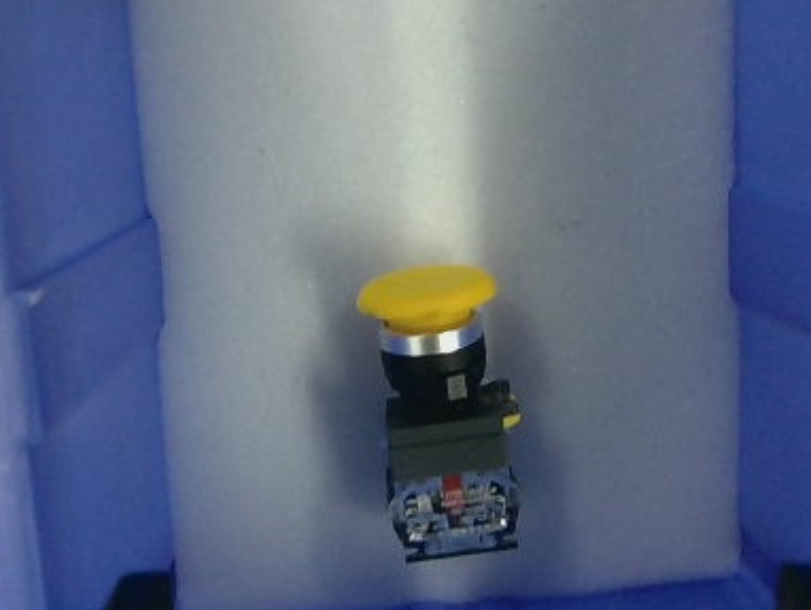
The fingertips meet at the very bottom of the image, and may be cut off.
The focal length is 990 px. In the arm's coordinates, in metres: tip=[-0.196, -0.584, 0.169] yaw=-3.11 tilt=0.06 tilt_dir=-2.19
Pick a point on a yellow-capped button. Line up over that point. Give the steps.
Yellow-capped button: at (436, 409)
Where the gripper would land: (429, 427)
Gap right in the picture ~ 0.002 m
Gap up in the picture ~ 0.004 m
Picture right, in the arm's axes = (cos(yaw), sin(yaw)) = (cos(-3.11), sin(-3.11)) = (-1.000, -0.032)
Picture up, in the arm's axes = (-sin(yaw), cos(yaw)) = (0.032, -1.000)
Move = gap right * picture right + gap up * picture up = 0.002 * (-1.000, -0.032) + 0.004 * (0.032, -1.000) = (-0.002, -0.004) m
Goal = tip + move = (-0.196, -0.584) + (-0.002, -0.004) = (-0.198, -0.588) m
Length of the move = sqrt((-0.002)**2 + (-0.004)**2) = 0.004 m
Lined up before the move (within 0.02 m)? 0.004 < 0.02, so yes
